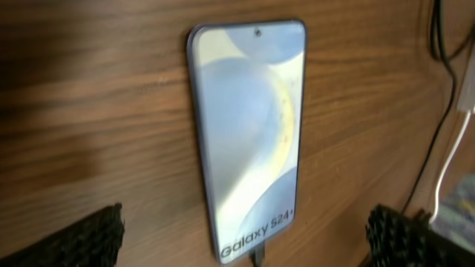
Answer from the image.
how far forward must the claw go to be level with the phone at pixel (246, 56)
2.4 in from the fingertips.
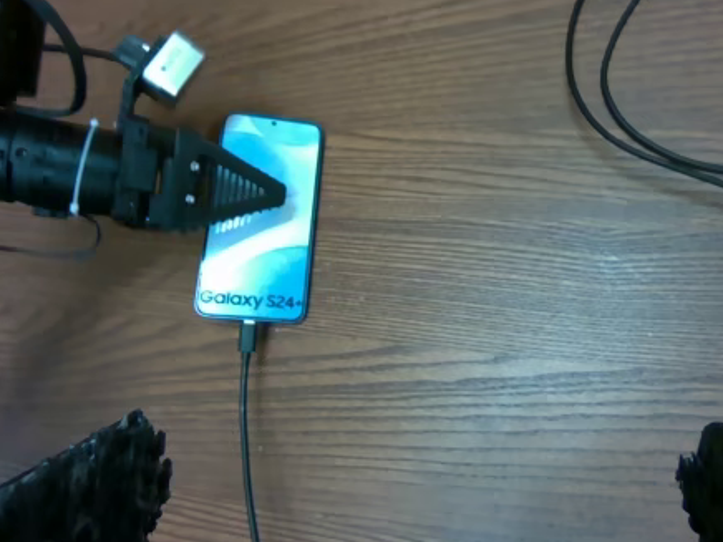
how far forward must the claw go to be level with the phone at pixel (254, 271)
10.9 in from the fingertips.
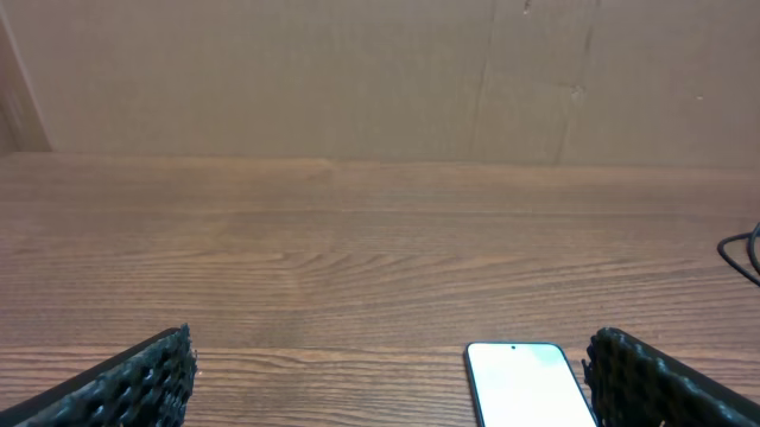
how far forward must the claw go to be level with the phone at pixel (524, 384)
4.7 in from the fingertips.
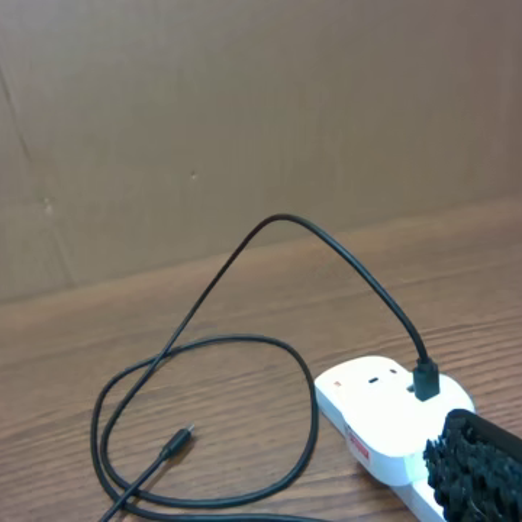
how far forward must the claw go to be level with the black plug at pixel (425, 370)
5.3 in from the fingertips.
